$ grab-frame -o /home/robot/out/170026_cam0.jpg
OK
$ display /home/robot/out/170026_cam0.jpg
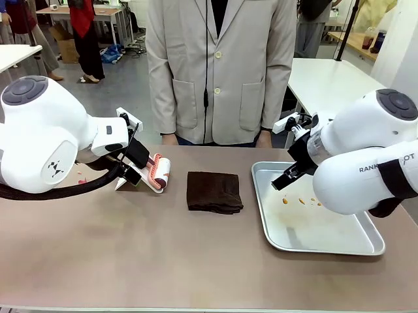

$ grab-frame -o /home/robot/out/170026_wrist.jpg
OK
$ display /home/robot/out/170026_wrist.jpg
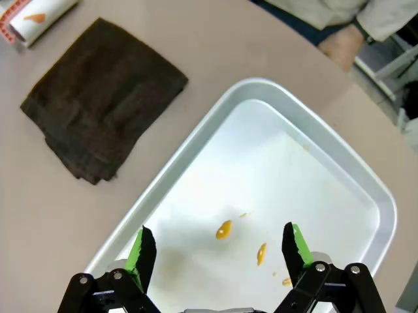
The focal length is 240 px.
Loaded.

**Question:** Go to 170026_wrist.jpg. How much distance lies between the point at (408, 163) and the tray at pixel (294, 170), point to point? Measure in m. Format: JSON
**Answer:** {"estimate_m": 0.241}

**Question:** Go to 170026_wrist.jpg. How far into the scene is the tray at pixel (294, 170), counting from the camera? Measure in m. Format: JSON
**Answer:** {"estimate_m": 0.267}

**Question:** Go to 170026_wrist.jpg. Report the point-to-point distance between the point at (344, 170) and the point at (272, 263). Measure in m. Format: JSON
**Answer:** {"estimate_m": 0.151}

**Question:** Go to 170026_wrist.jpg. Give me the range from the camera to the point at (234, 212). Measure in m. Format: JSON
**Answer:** {"estimate_m": 0.249}

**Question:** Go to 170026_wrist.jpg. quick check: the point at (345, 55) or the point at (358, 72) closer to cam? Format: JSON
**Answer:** {"estimate": "point at (345, 55)"}

